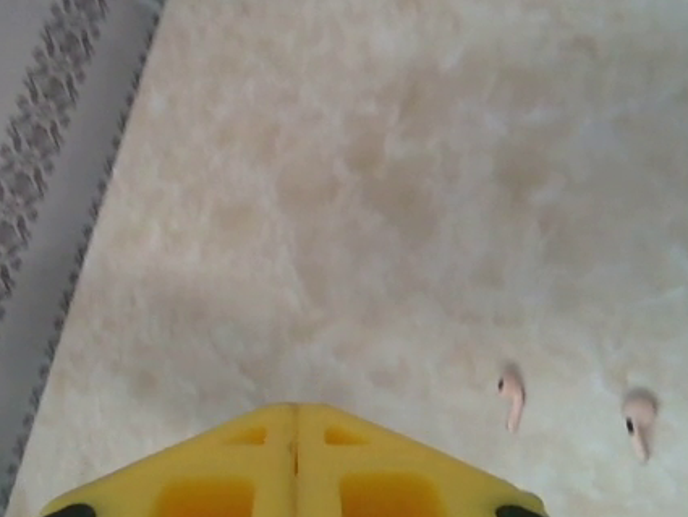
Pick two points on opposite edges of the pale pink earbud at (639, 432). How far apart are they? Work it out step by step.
Real size ≈ 3.6 cm
Endpoints: (639, 389), (639, 457)
Size in the image = 457 - 389 = 68 px
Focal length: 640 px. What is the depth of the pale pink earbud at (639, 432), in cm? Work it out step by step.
Distance = focal length * real size / size in the image = 640 * 3.6 / 68 = 33.9 cm
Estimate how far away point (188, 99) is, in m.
0.697
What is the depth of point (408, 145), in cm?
50.1
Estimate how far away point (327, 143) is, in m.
0.554
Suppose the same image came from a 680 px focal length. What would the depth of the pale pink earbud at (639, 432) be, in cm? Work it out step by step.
Distance = focal length * real size / size in the image = 680 * 3.6 / 68 = 36.0 cm
